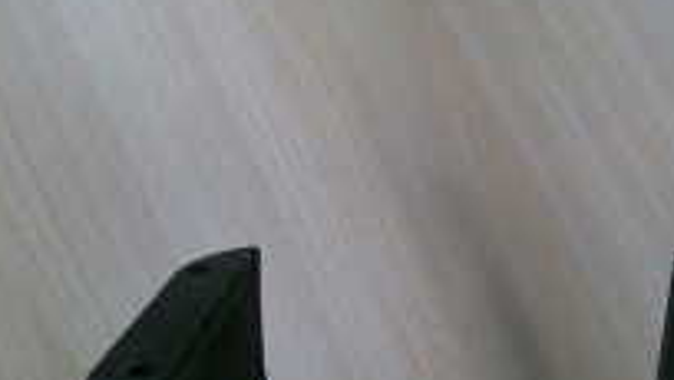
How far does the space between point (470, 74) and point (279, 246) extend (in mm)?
59

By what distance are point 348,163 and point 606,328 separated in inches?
2.73

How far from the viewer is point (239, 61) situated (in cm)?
17.0

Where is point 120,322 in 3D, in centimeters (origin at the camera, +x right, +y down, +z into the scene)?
(-5.2, 3.2, 17.5)

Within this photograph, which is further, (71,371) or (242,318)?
(71,371)

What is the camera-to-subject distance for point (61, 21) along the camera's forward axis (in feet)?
0.579

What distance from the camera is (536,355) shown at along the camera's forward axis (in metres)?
0.159

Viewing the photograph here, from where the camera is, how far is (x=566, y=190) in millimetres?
157

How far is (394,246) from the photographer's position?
164 millimetres

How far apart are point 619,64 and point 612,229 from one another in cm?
3.6

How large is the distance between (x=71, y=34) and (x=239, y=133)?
4.6 cm

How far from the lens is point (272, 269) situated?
6.63 inches

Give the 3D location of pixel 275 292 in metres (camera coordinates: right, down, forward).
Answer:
(-0.014, 0.024, 0.168)

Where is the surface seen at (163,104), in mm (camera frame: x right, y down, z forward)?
(-40, -20, 173)

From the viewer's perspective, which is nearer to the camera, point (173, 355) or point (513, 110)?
point (173, 355)

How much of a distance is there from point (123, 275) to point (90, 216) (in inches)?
0.64

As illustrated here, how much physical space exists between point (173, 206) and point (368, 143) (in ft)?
0.159

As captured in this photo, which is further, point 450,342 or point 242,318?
point 450,342

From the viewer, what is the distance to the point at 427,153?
0.163 m

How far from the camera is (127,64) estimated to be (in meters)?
0.174

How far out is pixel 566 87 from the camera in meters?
0.157
